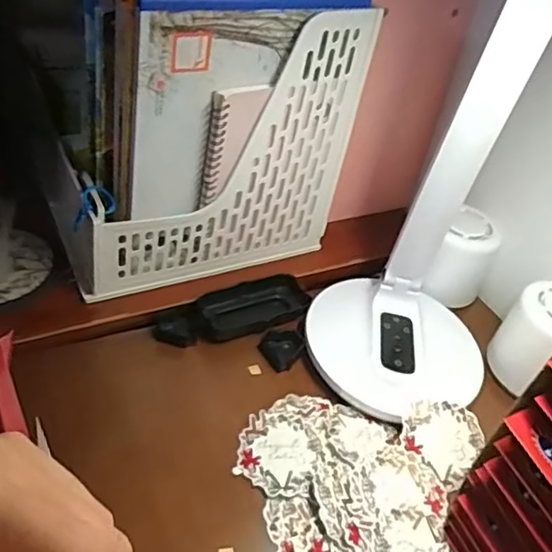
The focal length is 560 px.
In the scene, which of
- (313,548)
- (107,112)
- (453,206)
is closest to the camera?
(313,548)

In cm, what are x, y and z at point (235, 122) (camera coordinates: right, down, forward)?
(-3.4, -13.0, 46.4)

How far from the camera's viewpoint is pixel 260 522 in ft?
1.41

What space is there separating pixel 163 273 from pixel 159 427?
149mm

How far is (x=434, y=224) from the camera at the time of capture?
521 mm

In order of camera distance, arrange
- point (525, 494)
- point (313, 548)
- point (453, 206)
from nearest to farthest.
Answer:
point (525, 494) → point (313, 548) → point (453, 206)

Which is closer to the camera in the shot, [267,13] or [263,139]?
[267,13]

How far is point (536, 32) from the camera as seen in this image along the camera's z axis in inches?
14.64

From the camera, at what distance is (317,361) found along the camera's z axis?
52.3 cm

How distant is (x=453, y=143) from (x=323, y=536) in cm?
30.8

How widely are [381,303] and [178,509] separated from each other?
26.8 cm

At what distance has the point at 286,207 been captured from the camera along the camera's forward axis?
22.55 inches

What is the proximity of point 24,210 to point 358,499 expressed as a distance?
0.53 m

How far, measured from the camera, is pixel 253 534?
42.2 centimetres

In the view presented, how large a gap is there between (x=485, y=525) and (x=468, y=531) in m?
0.02

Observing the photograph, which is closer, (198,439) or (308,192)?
(198,439)

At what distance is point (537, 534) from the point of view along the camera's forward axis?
36.5 cm

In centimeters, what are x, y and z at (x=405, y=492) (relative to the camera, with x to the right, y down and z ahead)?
(9.6, 16.0, 44.3)

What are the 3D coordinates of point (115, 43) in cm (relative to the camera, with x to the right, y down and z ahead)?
(-12.1, -17.6, 40.7)

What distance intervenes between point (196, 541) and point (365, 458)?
141 millimetres

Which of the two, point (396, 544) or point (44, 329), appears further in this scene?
point (44, 329)

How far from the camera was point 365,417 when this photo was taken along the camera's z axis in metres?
0.51

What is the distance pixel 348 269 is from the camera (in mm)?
638
